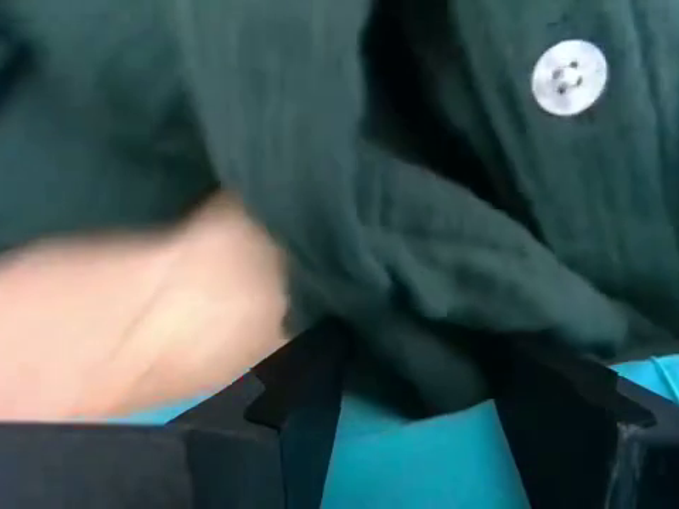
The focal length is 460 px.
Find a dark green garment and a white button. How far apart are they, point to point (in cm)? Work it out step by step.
Dark green garment: at (600, 226), depth ~ 8.5 cm
White button: at (572, 65), depth ~ 7.4 cm
Gap in the image plane ~ 2.7 cm
Depth gap = 8.5 - 7.4 = 1.1 cm
Distance = sqrt(gap in the image plane**2 + depth gap**2) = sqrt(2.7**2 + 1.1**2) = 2.9 cm
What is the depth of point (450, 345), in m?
0.093
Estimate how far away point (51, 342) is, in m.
0.117
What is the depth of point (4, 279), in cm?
11.8
